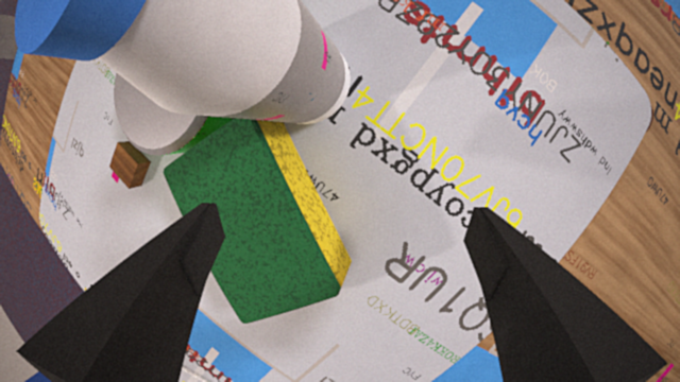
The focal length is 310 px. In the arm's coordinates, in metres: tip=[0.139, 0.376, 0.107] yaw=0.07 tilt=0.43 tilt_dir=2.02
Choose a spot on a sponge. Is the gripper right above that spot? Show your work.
Sponge: at (262, 219)
Going straight down, the gripper lands at: (364, 191)
Gap right in the picture ≈ -0.042 m
Gap up in the picture ≈ -0.008 m
Picture right, in the arm's axes = (cos(yaw), sin(yaw)) = (cos(0.07), sin(0.07)) = (0.998, 0.070)
Picture up, in the arm's axes = (-sin(yaw), cos(yaw)) = (-0.070, 0.998)
Move = gap right * picture right + gap up * picture up = -0.042 * (0.998, 0.070) + (-0.008) * (-0.070, 0.998) = (-0.041, -0.011) m
Target = tip + move = (0.139, 0.376) + (-0.041, -0.011) = (0.098, 0.365) m
Length of the move = sqrt((-0.041)^2 + (-0.011)^2) = 0.042 m
Lined up (within 0.02 m)? 0.042 >= 0.02, so no
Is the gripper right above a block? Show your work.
Block: at (130, 165)
Going straight down, the gripper lands at: (364, 191)
Gap right in the picture ≈ -0.159 m
Gap up in the picture ≈ 0.013 m
Picture right, in the arm's axes = (cos(yaw), sin(yaw)) = (cos(0.07), sin(0.07)) = (0.998, 0.070)
Picture up, in the arm's axes = (-sin(yaw), cos(yaw)) = (-0.070, 0.998)
Move = gap right * picture right + gap up * picture up = -0.159 * (0.998, 0.070) + 0.013 * (-0.070, 0.998) = (-0.160, 0.002) m
Target = tip + move = (0.139, 0.376) + (-0.160, 0.002) = (-0.021, 0.378) m
Length of the move = sqrt((-0.160)^2 + 0.002^2) = 0.160 m
Lined up (within 0.02 m)? 0.160 >= 0.02, so no
